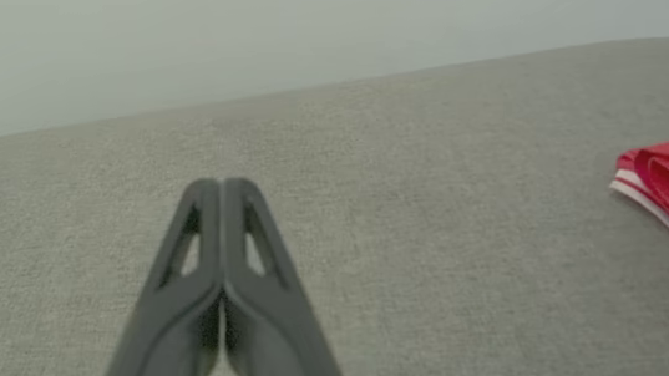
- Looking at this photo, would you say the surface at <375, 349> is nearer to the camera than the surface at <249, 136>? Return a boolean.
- true
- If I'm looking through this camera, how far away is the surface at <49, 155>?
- 43.1 centimetres
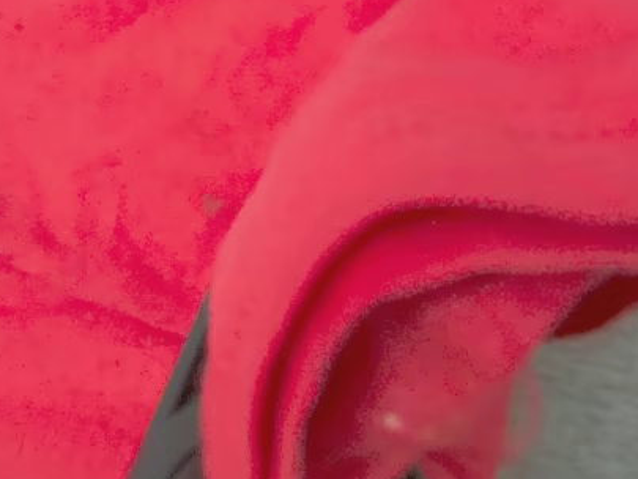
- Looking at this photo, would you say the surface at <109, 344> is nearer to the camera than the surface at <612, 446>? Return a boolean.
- false
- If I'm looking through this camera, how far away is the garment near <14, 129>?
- 18.4 centimetres
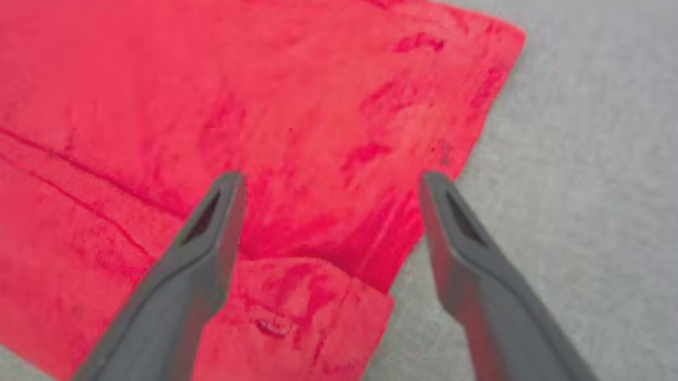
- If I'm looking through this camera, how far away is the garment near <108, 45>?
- 20.8 centimetres
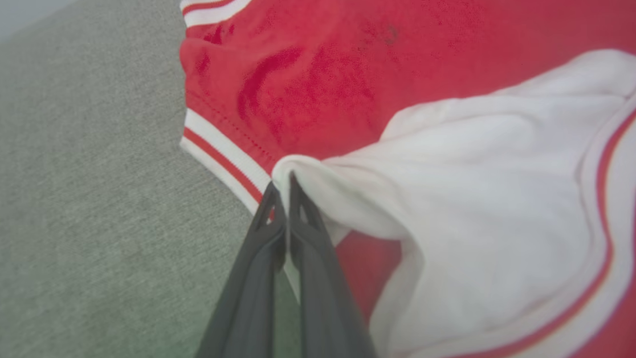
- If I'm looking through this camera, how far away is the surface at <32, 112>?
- 14.6 centimetres
